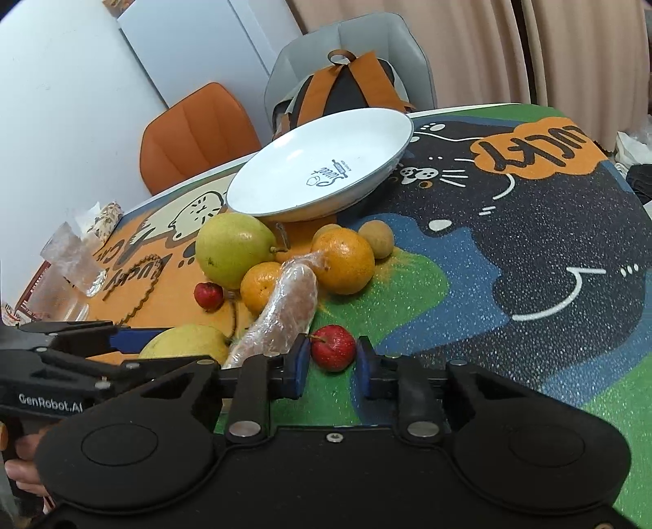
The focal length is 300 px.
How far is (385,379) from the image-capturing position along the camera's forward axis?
9.2 cm

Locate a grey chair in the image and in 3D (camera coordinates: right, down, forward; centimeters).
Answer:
[366, 35], at (8.2, -59.7, 60.7)

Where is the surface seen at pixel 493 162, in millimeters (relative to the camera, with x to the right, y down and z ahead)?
(150, -100, 247)

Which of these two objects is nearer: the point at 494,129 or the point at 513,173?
the point at 513,173

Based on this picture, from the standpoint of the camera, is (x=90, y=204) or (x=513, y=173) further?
(x=90, y=204)

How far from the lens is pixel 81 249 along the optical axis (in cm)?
37.7

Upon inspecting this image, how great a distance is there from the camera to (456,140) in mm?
294

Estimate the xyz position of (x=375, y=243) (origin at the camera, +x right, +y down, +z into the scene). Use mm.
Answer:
(28, -17, 208)

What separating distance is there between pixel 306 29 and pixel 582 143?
4.535ft

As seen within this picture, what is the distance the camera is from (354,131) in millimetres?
347

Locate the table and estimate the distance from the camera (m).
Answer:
[509,252], 0.179 m

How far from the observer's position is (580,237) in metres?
0.16

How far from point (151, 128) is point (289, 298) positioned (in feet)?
3.95

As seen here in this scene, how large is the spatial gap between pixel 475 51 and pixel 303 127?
123.5 cm

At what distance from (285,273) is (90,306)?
0.44 meters

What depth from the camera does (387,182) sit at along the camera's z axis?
0.28 meters

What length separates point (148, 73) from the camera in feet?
3.06

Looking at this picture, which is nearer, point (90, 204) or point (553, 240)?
point (553, 240)

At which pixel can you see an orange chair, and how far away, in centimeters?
(196,134), 99.4 centimeters

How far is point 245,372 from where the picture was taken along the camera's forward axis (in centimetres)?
8.4
